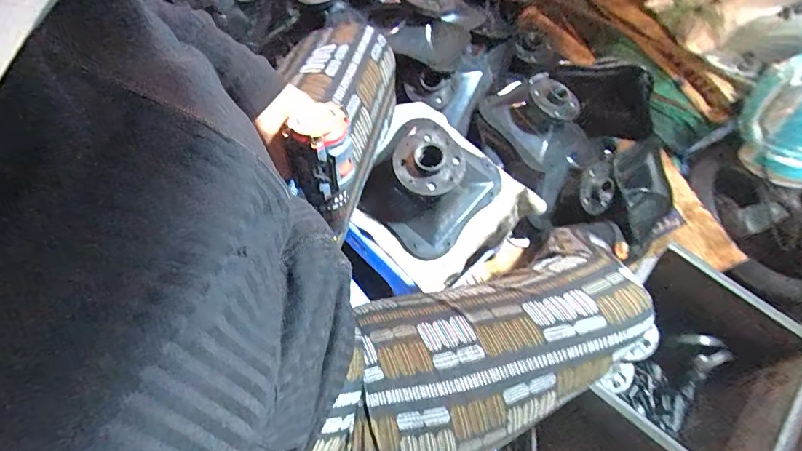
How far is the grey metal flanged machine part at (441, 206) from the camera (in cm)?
62.6
